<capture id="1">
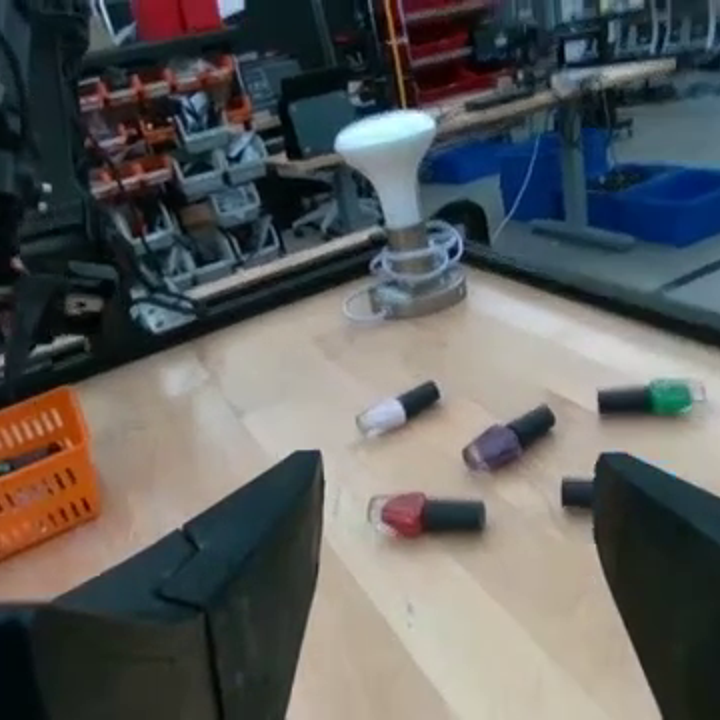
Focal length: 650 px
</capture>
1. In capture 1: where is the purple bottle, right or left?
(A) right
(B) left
A
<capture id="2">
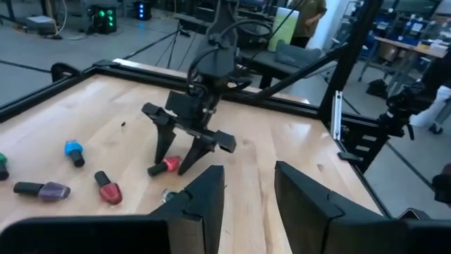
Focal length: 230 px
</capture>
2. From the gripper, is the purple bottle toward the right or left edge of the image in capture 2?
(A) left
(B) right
A
